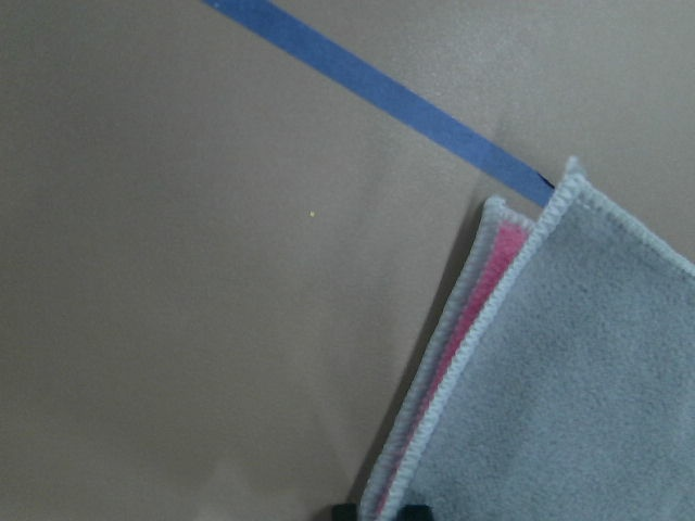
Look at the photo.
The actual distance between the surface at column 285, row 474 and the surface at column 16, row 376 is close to 77 millimeters.
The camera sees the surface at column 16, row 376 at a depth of 127 millimeters.
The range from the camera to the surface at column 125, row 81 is 131 millimeters.
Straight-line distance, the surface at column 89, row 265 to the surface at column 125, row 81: 49 millimeters.
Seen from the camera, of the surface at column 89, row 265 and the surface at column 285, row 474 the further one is the surface at column 285, row 474.
